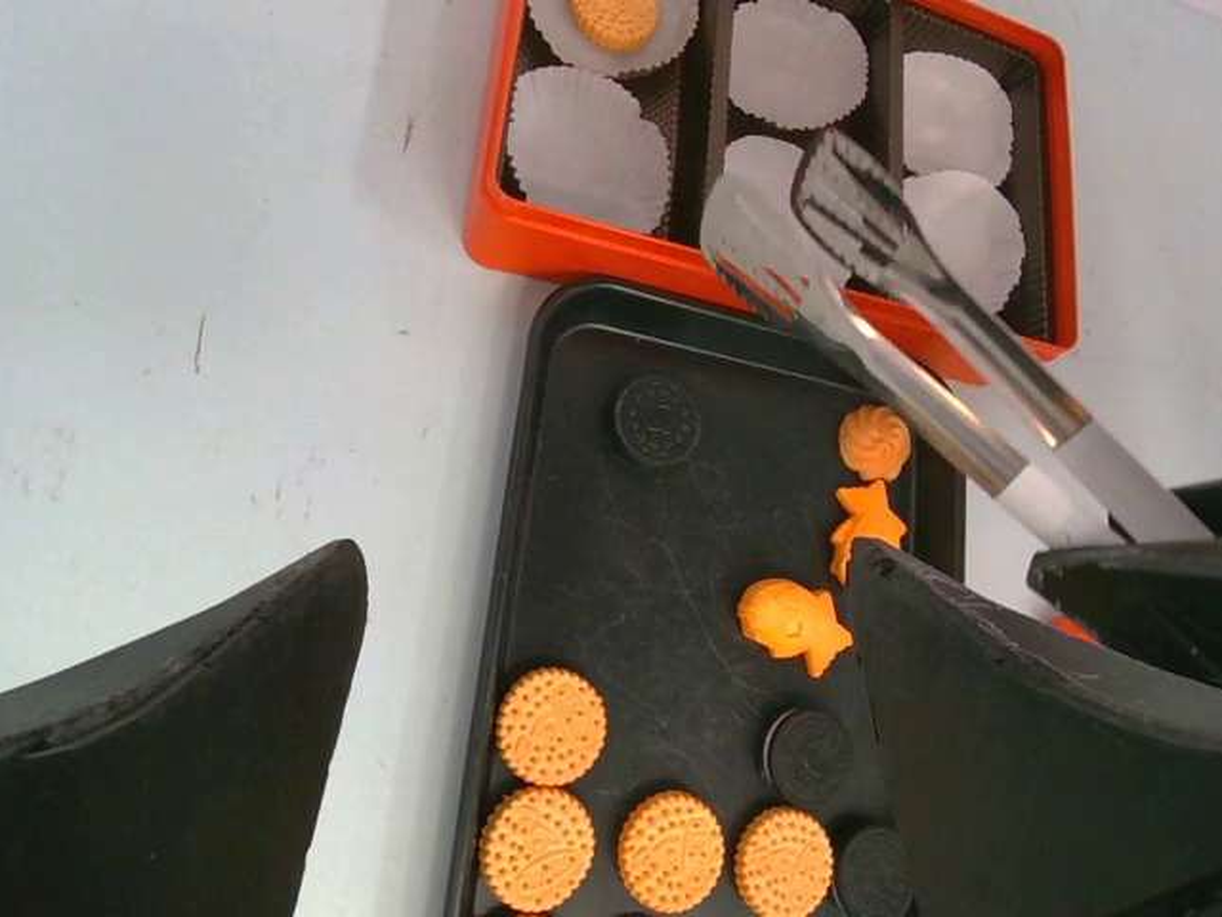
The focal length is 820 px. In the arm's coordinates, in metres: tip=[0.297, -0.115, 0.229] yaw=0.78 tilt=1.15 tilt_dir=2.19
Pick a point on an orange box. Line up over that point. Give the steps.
Orange box: pixel (533, 239)
Where the gripper would land: (435, 621)
Error right in the image ≈ 0.029 m
Error up in the image ≈ 0.161 m
Image right, in the arm's axes = (cos(yaw), sin(yaw)) = (cos(0.78), sin(0.78)) = (0.711, 0.703)
Image up, in the arm's axes = (-sin(yaw), cos(yaw)) = (-0.703, 0.711)
Move = error right · image right + error up · image up = 0.029 · (0.711, 0.703) + 0.161 · (-0.703, 0.711) = (-0.093, 0.135) m
Target = tip + move = (0.297, -0.115) + (-0.093, 0.135) = (0.204, 0.020) m
Distance to move = √((-0.093)² + 0.135²) = 0.164 m
Lined up before moving (within 0.02 m)? 0.164 ≥ 0.02, so no
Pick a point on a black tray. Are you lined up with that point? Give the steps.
Black tray: pixel (634, 549)
Where the gripper would land: (435, 621)
Error right in the image ≈ 0.091 m
Error up in the image ≈ 0.035 m
Image right, in the arm's axes = (cos(yaw), sin(yaw)) = (cos(0.78), sin(0.78)) = (0.711, 0.703)
Image up, in the arm's axes = (-sin(yaw), cos(yaw)) = (-0.703, 0.711)
Move = error right · image right + error up · image up = 0.091 · (0.711, 0.703) + 0.035 · (-0.703, 0.711) = (0.040, 0.089) m
Target = tip + move = (0.297, -0.115) + (0.040, 0.089) = (0.337, -0.026) m
Distance to move = √(0.040² + 0.089²) = 0.098 m
Lined up (within 0.02 m)? 0.098 ≥ 0.02, so no
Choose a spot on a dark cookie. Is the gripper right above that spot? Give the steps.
Dark cookie: pixel (657, 411)
Where the gripper would land: (435, 621)
Error right in the image ≈ 0.101 m
Error up in the image ≈ 0.102 m
Image right, in the arm's axes = (cos(yaw), sin(yaw)) = (cos(0.78), sin(0.78)) = (0.711, 0.703)
Image up, in the arm's axes = (-sin(yaw), cos(yaw)) = (-0.703, 0.711)
Move = error right · image right + error up · image up = 0.101 · (0.711, 0.703) + 0.102 · (-0.703, 0.711) = (0.000, 0.144) m
Target = tip + move = (0.297, -0.115) + (0.000, 0.144) = (0.297, 0.029) m
Distance to move = √(0.000² + 0.144²) = 0.144 m
Lined up (within 0.02 m)? 0.144 ≥ 0.02, so no
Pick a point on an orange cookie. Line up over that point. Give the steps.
Orange cookie: pixel (673, 849)
Where the gripper would land: (435, 621)
Error right in the image ≈ 0.104 m
Error up in the image ≈ -0.096 m
Image right, in the arm's axes = (cos(yaw), sin(yaw)) = (cos(0.78), sin(0.78)) = (0.711, 0.703)
Image up, in the arm's axes = (-sin(yaw), cos(yaw)) = (-0.703, 0.711)
Move = error right · image right + error up · image up = 0.104 · (0.711, 0.703) + (-0.096) · (-0.703, 0.711) = (0.141, 0.005) m
Target = tip + move = (0.297, -0.115) + (0.141, 0.005) = (0.438, -0.110) m
Distance to move = √(0.141² + 0.005²) = 0.141 m
Lined up before moving (within 0.02 m)? 0.141 ≥ 0.02, so no
